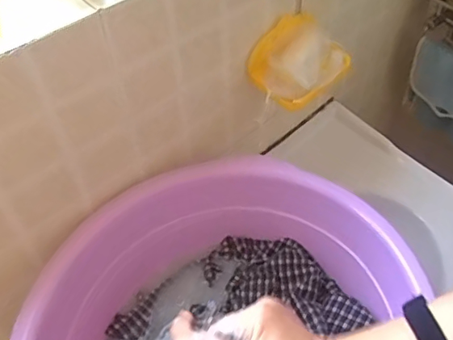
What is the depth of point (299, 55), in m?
0.65
